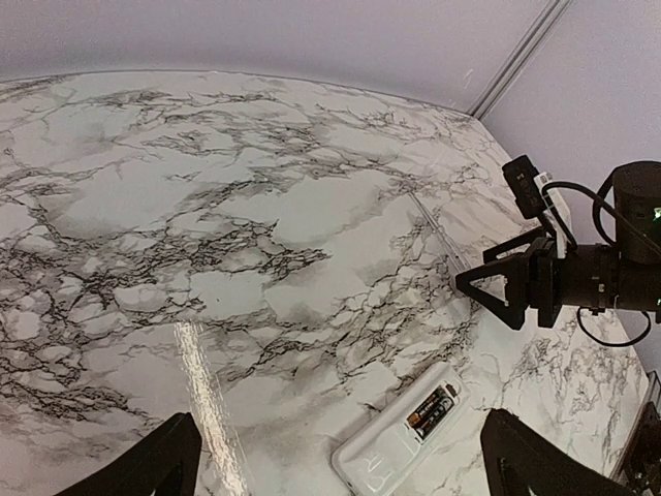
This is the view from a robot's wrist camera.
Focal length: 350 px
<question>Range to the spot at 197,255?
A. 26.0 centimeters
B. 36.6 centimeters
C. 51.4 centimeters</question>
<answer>A.</answer>
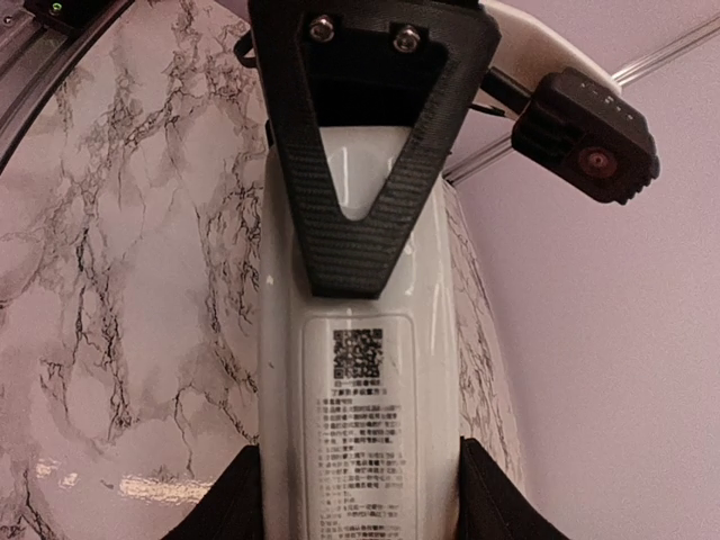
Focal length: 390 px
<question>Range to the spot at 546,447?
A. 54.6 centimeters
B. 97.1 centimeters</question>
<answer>A.</answer>
